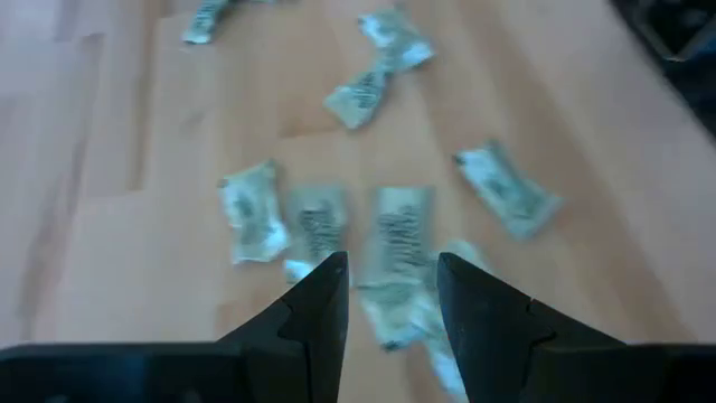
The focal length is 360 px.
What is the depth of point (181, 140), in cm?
23.0
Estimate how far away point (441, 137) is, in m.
0.210
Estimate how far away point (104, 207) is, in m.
0.215
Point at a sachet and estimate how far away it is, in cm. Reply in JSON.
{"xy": [394, 242], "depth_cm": 18.4}
